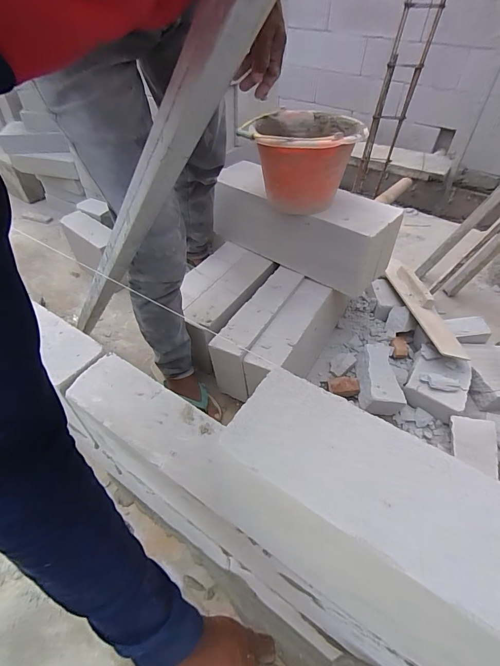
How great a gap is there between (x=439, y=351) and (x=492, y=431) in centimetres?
23.6

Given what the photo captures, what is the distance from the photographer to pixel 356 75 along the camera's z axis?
2150 mm

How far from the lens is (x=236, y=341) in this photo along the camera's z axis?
2.894 ft

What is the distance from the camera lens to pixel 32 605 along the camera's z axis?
65.8 centimetres

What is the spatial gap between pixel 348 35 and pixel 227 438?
2696mm

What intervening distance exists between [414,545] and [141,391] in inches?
16.46

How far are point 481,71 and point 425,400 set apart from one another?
192.7cm

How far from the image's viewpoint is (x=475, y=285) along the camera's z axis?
1.40 m

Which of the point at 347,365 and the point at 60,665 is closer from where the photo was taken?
the point at 60,665

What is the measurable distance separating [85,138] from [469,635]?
69.8 cm

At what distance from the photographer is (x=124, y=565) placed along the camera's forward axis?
0.29 metres

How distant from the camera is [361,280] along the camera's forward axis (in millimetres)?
967

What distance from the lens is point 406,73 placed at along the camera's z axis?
2.03 m

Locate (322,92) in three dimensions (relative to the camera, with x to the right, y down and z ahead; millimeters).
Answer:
(485, -1607, 2297)

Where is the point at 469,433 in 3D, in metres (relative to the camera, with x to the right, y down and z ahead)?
(0.537, 0.247, 0.841)

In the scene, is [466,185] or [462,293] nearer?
[462,293]

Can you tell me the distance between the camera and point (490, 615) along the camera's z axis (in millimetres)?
202

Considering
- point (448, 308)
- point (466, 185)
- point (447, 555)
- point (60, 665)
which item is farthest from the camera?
point (466, 185)

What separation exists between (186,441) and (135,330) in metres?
0.77

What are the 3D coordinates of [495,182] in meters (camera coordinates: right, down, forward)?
(1.504, -0.923, 2.114)

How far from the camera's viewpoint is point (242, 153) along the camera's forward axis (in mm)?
1276

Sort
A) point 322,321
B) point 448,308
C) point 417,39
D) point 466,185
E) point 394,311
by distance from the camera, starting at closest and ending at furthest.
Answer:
point 322,321 → point 394,311 → point 448,308 → point 417,39 → point 466,185

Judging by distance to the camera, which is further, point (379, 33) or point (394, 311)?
point (379, 33)
